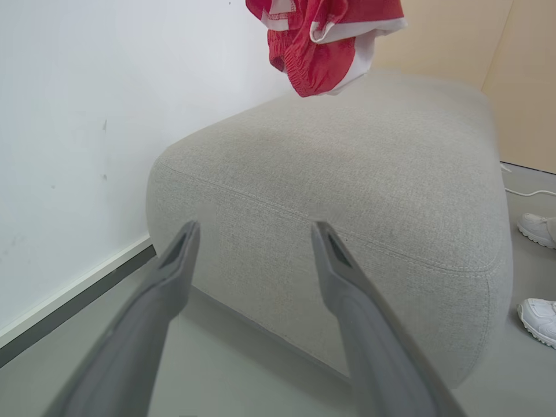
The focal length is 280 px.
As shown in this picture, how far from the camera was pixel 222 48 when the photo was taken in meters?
0.70

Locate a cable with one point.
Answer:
[542,191]

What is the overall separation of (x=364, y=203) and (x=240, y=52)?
2.027ft

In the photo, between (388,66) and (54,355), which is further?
(388,66)

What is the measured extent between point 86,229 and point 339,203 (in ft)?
1.59

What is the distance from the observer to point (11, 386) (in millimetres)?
408

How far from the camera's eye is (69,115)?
1.446ft

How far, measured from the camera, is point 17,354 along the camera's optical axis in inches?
17.72

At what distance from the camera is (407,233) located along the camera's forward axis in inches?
13.04

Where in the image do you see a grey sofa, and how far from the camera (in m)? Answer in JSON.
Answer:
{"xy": [346, 174], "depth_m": 0.397}

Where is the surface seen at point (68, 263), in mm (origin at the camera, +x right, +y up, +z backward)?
(-410, -108, -506)

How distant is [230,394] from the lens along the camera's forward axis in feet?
1.50

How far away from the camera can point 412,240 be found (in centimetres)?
32.6

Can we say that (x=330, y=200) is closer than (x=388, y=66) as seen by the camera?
Yes

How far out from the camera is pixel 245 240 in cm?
39.0

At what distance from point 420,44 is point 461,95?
53.4 cm

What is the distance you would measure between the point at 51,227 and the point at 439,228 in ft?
1.99

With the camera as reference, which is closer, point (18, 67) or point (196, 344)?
point (18, 67)

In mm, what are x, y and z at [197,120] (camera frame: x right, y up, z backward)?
(-203, 224, -702)
